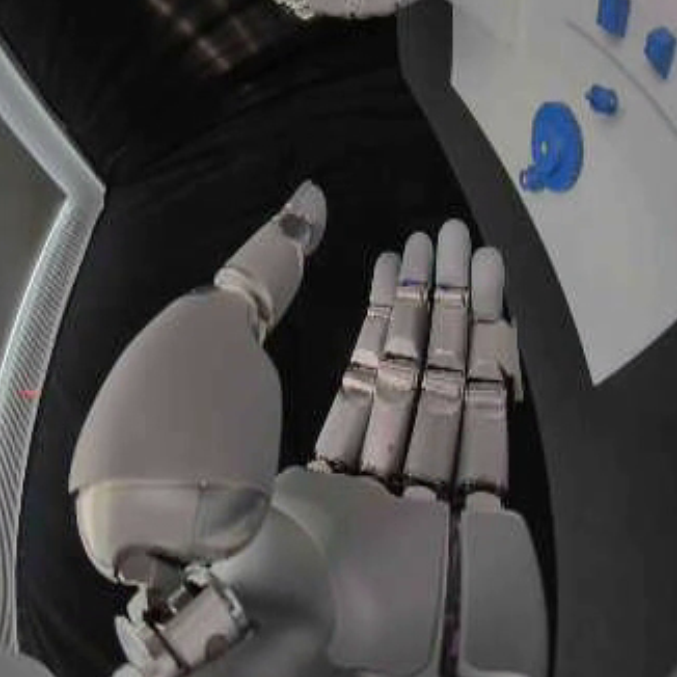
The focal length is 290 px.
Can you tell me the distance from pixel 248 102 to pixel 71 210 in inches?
51.66

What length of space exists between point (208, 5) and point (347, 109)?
0.612 metres

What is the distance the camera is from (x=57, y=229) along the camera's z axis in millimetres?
1118

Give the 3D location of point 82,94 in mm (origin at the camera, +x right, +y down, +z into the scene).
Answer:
(-1289, -993, 830)

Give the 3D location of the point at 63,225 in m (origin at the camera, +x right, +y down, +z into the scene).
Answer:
(-1.682, -0.533, 1.148)

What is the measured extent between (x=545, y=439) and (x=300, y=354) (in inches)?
21.21

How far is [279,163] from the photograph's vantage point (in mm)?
896

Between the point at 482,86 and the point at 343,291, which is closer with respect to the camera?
the point at 482,86

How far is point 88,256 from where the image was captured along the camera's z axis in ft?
3.970

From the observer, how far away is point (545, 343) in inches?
10.88

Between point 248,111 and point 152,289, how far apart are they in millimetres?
752

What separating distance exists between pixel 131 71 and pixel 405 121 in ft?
3.922

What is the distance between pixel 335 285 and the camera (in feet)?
2.365

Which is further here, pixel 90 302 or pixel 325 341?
pixel 90 302

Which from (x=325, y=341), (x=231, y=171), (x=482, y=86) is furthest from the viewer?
(x=231, y=171)

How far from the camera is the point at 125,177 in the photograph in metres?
1.330

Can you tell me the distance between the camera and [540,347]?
0.288 metres

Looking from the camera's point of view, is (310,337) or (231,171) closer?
(310,337)

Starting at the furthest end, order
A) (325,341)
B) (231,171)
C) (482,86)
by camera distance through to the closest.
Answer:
1. (231,171)
2. (325,341)
3. (482,86)

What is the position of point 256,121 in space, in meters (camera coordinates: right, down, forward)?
(-0.328, -0.726, 1.005)

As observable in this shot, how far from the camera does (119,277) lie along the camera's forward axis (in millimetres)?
1030

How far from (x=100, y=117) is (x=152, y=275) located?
916 millimetres

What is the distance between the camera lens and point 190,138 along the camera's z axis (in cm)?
116.2
